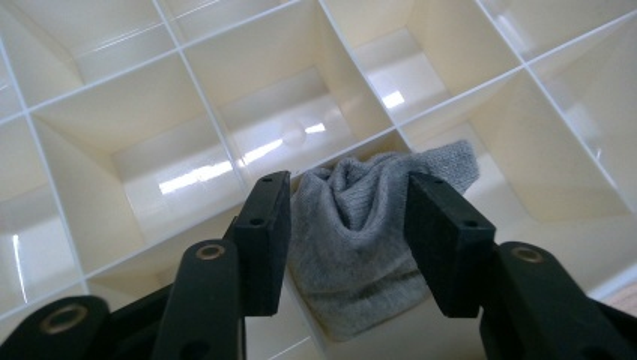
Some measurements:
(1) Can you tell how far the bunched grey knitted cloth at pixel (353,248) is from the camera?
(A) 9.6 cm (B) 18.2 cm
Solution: A
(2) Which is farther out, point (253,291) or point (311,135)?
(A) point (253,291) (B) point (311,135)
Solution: B
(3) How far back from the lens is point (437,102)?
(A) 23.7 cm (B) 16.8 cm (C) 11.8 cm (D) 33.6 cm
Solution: B
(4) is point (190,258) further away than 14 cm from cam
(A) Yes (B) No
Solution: B
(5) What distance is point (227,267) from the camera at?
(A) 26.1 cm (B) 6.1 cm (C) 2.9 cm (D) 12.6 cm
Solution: B
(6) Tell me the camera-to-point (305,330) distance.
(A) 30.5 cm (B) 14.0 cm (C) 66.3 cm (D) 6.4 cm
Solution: B
